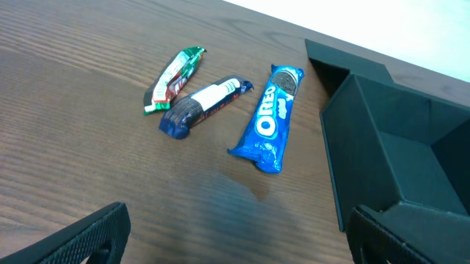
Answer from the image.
[request] Held up as a printed transparency and seen from its printed side, which side of the green packet at pixel (x=164, y=90) would the blue Oreo packet at pixel (x=260, y=147) be on, left or right? Return JSON.
[reply] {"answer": "right"}
[request] Would a leftward sideways sweep of the gripper, in the camera's view, be the direction that could clip the green packet at pixel (x=164, y=90)? Return JSON.
[reply] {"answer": "yes"}
